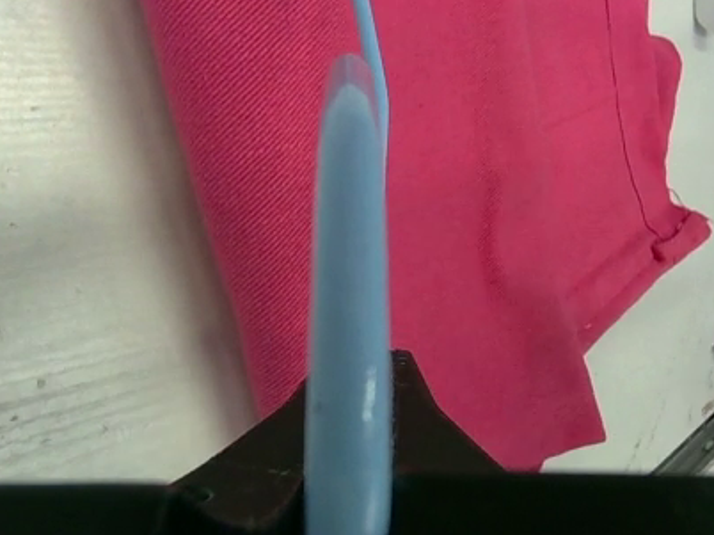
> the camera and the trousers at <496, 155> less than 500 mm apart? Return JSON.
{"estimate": true}
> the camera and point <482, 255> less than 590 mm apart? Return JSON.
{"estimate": true}
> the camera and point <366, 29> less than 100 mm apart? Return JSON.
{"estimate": false}
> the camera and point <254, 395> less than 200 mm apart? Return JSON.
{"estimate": false}
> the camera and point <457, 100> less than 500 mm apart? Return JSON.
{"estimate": true}
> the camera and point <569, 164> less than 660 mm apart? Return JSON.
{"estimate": true}
